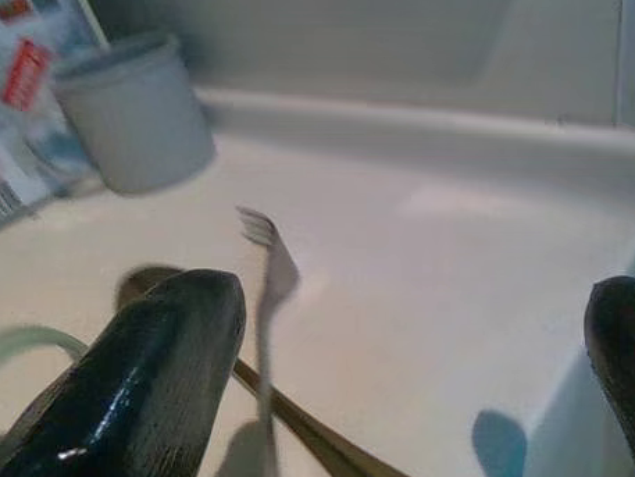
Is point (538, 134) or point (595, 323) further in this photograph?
point (538, 134)

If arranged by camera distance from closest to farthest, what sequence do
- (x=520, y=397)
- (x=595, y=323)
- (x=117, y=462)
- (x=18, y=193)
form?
(x=117, y=462), (x=595, y=323), (x=520, y=397), (x=18, y=193)

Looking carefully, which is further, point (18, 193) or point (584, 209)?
point (18, 193)

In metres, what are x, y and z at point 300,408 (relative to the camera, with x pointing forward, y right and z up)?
(0.212, -0.006, -0.064)

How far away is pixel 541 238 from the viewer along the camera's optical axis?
0.843 feet

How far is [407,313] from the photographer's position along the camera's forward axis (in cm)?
24.0

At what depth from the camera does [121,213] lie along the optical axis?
15.33 inches

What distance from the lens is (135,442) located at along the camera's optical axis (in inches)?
2.58

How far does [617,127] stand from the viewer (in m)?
0.23

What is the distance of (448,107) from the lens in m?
0.29

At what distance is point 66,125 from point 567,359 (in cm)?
34.2

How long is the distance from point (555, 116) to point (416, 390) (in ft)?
0.46

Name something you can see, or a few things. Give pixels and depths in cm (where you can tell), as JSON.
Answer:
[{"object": "silver fork", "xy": [267, 276]}, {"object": "bronze spoon", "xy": [346, 469], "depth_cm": 18.3}]

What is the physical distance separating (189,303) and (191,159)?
314 millimetres

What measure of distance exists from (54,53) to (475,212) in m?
0.28

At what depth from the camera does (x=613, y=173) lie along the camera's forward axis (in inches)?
9.24

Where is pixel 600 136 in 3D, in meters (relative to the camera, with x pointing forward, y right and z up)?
(0.236, 0.124, 0.044)

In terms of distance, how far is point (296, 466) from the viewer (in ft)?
0.62
